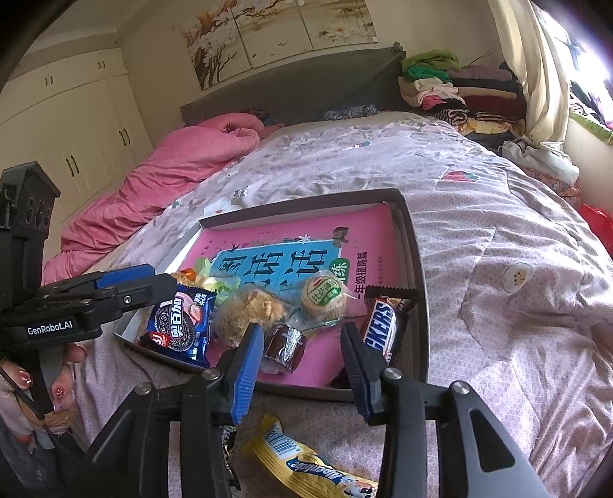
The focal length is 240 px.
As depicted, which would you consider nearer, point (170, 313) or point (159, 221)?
point (170, 313)

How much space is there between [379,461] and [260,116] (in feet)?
6.638

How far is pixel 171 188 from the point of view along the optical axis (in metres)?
0.678

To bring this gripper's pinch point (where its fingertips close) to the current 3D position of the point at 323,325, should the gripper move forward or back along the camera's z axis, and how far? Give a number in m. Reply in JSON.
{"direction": "forward", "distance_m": 0.035}

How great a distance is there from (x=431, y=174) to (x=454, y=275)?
0.881 feet

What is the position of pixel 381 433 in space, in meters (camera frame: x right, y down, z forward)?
(0.045, 0.096, 0.106)

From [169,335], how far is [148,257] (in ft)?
0.730

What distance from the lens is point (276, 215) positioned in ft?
1.044

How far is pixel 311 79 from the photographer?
58.98 inches

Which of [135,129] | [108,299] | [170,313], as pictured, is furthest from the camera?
[135,129]

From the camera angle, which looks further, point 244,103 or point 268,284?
point 244,103

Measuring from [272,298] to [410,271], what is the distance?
0.113 metres

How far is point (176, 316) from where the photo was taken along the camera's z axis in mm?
175

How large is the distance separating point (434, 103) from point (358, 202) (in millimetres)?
1470

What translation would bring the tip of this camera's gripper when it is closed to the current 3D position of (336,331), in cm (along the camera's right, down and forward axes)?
(2.3, 1.0, 3.9)

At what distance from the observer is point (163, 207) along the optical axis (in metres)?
0.657

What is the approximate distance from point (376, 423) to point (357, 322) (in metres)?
0.104

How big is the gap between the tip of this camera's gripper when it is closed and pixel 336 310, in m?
0.041

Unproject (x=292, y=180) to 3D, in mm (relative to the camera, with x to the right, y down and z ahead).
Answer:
(-23, -187, 477)

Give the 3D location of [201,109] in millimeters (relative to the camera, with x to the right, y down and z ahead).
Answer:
(-1023, -1593, 1812)

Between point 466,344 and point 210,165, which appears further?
point 210,165

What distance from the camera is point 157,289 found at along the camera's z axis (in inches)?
5.39

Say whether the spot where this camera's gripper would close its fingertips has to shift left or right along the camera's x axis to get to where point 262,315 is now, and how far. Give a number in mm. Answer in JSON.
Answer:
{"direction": "left", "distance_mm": 31}

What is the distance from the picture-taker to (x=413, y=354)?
0.128 m

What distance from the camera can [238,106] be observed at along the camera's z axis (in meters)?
1.742

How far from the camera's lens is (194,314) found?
0.182 meters

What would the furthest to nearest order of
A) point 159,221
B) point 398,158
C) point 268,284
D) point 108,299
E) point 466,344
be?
point 159,221, point 398,158, point 268,284, point 466,344, point 108,299
